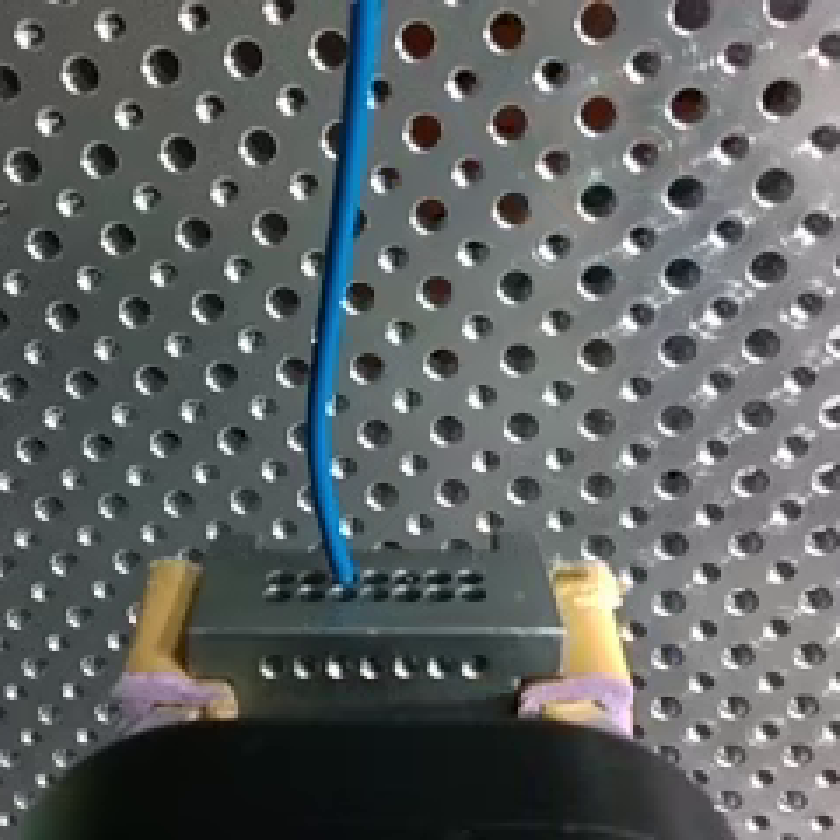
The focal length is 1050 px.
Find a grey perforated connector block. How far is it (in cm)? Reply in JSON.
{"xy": [418, 642], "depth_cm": 10.9}
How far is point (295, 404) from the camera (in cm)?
28.7
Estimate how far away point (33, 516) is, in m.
0.32
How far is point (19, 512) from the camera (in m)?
0.31
